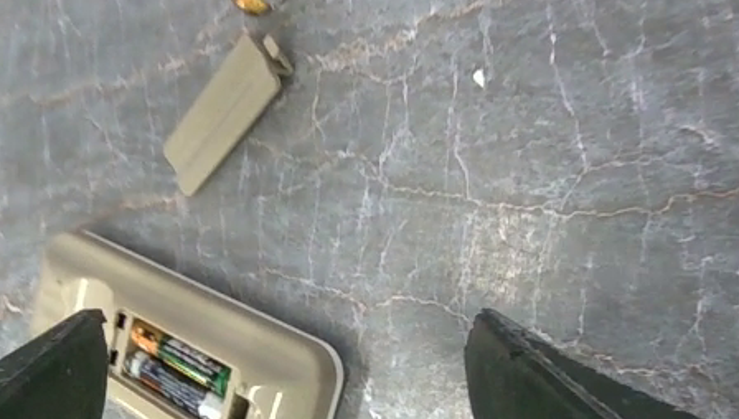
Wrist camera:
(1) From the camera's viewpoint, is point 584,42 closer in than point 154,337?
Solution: yes
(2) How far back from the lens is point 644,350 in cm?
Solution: roughly 16.8 centimetres
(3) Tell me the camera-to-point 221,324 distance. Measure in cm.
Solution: roughly 20.9 centimetres
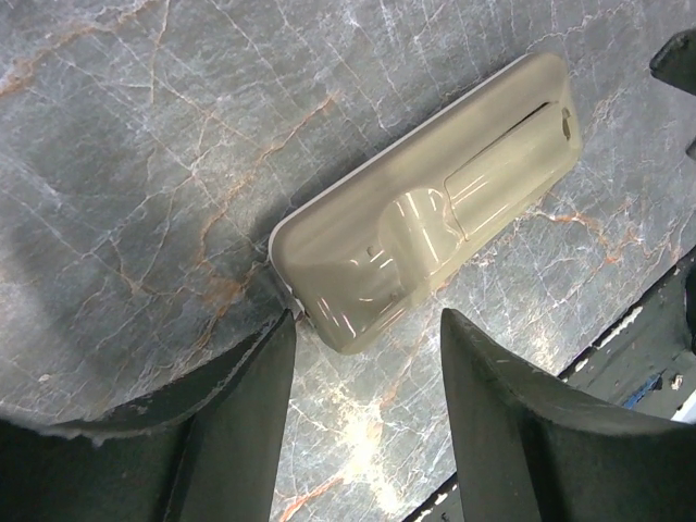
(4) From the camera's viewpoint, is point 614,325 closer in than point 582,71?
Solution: no
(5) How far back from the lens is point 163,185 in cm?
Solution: roughly 12.7 centimetres
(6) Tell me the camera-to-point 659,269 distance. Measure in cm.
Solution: roughly 27.7 centimetres
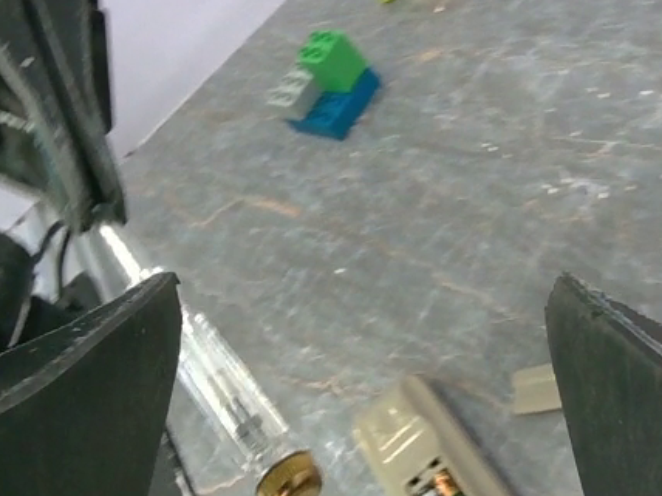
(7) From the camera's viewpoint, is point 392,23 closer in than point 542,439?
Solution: no
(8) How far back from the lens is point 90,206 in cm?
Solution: roughly 19.9 centimetres
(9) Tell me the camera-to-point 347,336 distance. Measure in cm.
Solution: roughly 42.6 centimetres
